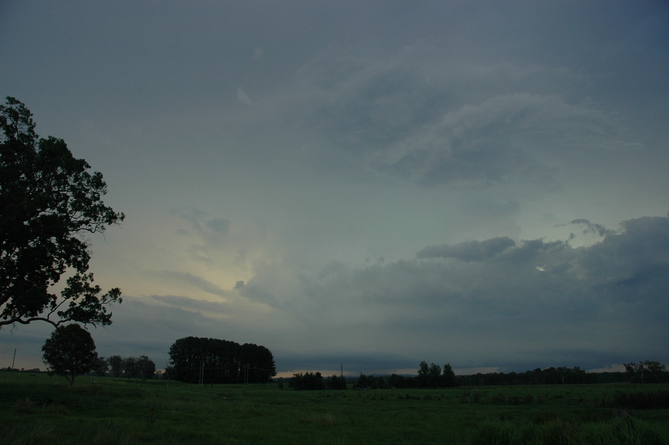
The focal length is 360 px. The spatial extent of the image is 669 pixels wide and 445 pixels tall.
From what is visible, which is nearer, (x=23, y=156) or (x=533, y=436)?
(x=533, y=436)

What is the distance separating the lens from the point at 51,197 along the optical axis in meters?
21.4

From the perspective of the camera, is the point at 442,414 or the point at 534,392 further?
the point at 534,392

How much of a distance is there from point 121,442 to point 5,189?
54.3 ft

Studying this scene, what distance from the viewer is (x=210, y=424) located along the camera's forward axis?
1950cm

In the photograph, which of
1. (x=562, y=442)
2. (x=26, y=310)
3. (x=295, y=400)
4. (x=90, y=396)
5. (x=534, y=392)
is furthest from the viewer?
(x=534, y=392)

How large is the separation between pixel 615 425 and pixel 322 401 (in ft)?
127

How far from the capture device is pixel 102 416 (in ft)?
63.7

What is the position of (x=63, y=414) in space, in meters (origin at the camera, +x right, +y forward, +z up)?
(-14.13, 18.64, -9.97)

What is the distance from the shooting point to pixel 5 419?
14.6 metres

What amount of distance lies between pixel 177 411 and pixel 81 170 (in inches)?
668

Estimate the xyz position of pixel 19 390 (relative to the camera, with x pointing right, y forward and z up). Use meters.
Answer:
(-22.49, 25.53, -11.99)

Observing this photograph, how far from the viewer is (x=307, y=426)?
20875 millimetres

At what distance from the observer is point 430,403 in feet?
133

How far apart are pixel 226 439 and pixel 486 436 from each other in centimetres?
1048

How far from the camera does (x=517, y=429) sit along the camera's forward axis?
11.7m

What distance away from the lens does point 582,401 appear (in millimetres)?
36969

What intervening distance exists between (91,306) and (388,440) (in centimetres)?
2016

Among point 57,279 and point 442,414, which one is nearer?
point 57,279

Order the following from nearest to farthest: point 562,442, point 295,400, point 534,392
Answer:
point 562,442 < point 295,400 < point 534,392

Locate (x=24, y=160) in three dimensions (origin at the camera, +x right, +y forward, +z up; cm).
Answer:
(-1847, 2131, 370)

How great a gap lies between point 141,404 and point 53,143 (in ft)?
59.9

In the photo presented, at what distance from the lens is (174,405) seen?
87.6ft
